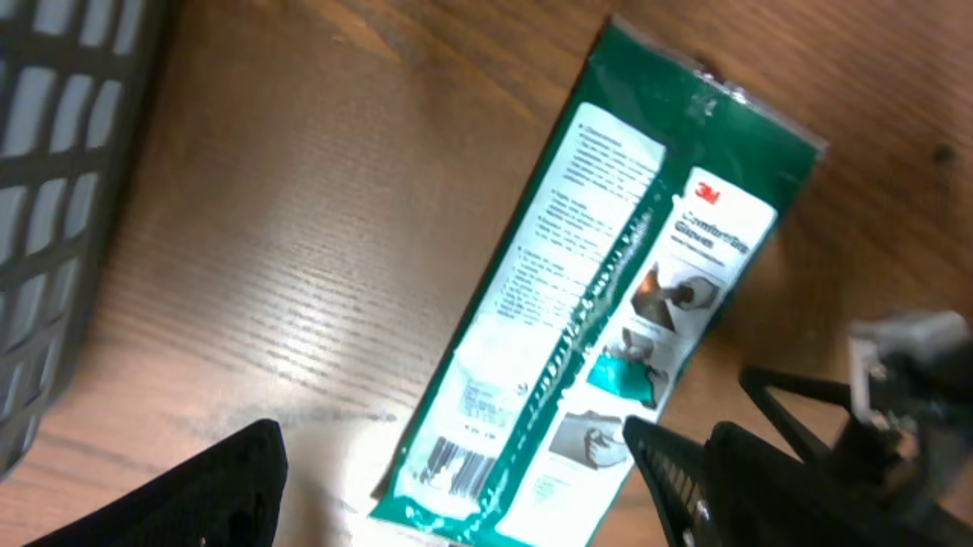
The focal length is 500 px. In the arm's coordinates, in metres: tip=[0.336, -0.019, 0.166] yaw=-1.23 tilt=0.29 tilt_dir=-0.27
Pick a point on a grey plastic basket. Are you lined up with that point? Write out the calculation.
Grey plastic basket: at (79, 44)
Going straight down, the gripper lands at: (432, 265)
Offset right in the picture ≈ -0.112 m
Offset up in the picture ≈ 0.090 m
Picture right, in the arm's axes = (cos(yaw), sin(yaw)) = (cos(-1.23), sin(-1.23)) = (0.334, -0.942)
Picture up, in the arm's axes = (-sin(yaw), cos(yaw)) = (0.942, 0.334)
Move = offset right × picture right + offset up × picture up = -0.112 × (0.334, -0.942) + 0.090 × (0.942, 0.334) = (0.047, 0.136) m
Target = tip + move = (0.336, -0.019) + (0.047, 0.136) = (0.383, 0.117) m
Distance to move = √(0.047² + 0.136²) = 0.144 m
Lined up (within 0.02 m)? 0.144 ≥ 0.02, so no
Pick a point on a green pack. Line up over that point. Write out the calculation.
Green pack: at (674, 169)
Going straight down, the gripper lands at: (432, 265)
Offset right in the picture ≈ 0.126 m
Offset up in the picture ≈ 0.052 m
Picture right, in the arm's axes = (cos(yaw), sin(yaw)) = (cos(-1.23), sin(-1.23)) = (0.334, -0.942)
Picture up, in the arm's axes = (-sin(yaw), cos(yaw)) = (0.942, 0.334)
Move = offset right × picture right + offset up × picture up = 0.126 × (0.334, -0.942) + 0.052 × (0.942, 0.334) = (0.091, -0.101) m
Target = tip + move = (0.336, -0.019) + (0.091, -0.101) = (0.427, -0.120) m
Distance to move = √(0.091² + (-0.101)²) = 0.136 m
Lined up before the move (within 0.02 m)? 0.136 ≥ 0.02, so no
